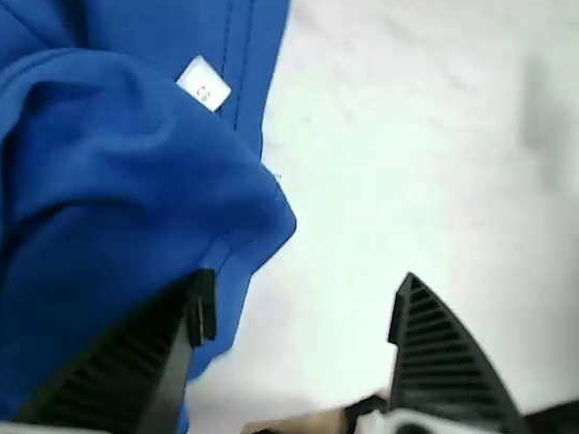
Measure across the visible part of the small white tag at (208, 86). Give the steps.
Physical span ≈ 1.7 cm
Edges: (186, 68), (224, 100)
Span in pixels = √((224 − 186)² + (100 − 68)²) = 50 px
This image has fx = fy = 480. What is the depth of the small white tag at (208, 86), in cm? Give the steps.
Distance = focal length × physical span / span in pixels = 480 × 1.7 / 50 = 16.3 cm
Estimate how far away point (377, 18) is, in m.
0.164
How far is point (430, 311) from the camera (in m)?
0.109
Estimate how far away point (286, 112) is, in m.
0.176
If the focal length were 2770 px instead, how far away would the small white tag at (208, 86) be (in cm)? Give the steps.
Distance = focal length × physical span / span in pixels = 2770 × 1.7 / 50 = 94.2 cm
